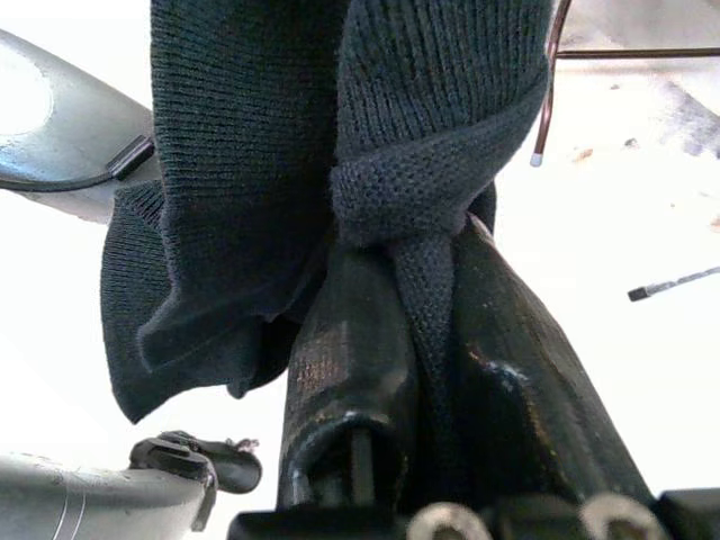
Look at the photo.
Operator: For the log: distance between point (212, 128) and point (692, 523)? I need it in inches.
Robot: Around 3.6 in.
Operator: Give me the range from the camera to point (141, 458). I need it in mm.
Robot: Around 421 mm.
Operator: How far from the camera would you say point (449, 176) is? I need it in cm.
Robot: Around 6.2 cm.
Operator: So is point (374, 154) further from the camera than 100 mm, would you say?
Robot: No.
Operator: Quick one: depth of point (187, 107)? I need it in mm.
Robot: Around 73 mm.
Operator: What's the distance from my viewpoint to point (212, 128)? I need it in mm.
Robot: Around 76 mm.
